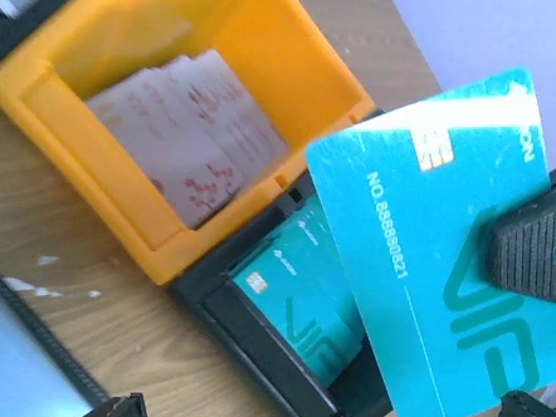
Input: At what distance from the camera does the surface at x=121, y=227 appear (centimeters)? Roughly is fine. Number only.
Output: 24
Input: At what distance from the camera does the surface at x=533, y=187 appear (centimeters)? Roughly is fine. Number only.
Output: 11
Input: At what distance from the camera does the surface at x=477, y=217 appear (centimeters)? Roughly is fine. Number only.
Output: 12
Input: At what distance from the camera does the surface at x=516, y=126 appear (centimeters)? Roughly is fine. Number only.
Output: 11
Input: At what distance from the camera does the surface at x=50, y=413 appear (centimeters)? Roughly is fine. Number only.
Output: 20
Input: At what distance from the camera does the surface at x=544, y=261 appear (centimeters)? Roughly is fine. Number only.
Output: 11
